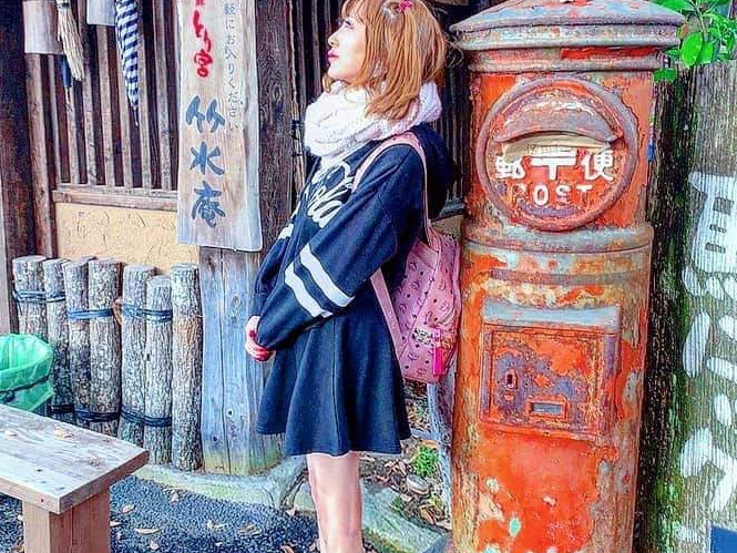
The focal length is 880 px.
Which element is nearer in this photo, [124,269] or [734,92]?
[734,92]

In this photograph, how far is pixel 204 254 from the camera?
4812 mm

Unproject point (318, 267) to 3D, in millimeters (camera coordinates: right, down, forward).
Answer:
(-158, -28, 2770)

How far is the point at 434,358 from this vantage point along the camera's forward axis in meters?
3.00

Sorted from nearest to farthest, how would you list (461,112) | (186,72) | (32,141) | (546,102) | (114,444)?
(546,102) → (114,444) → (186,72) → (32,141) → (461,112)

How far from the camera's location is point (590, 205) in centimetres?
273

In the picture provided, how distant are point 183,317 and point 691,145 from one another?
9.58 ft

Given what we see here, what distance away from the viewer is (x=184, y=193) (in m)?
4.71

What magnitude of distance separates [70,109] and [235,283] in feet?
5.60

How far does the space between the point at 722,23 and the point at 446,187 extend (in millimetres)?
1420

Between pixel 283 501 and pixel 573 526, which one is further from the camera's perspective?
pixel 283 501

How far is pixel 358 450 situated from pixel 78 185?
3355mm

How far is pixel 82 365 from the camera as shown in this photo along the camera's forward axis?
209 inches

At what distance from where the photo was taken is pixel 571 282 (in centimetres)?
279

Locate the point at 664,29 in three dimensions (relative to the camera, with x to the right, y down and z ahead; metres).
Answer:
(0.89, -0.74, 2.74)

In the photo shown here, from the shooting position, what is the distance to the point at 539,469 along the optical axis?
290 cm

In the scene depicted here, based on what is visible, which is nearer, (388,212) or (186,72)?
(388,212)

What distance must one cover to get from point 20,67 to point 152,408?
234 centimetres

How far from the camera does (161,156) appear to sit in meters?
5.21

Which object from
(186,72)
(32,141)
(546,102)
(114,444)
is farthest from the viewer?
(32,141)

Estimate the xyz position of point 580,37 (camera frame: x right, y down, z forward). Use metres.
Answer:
(0.62, -0.70, 2.66)

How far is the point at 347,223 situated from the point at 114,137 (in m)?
3.10

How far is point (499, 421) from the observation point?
289 cm
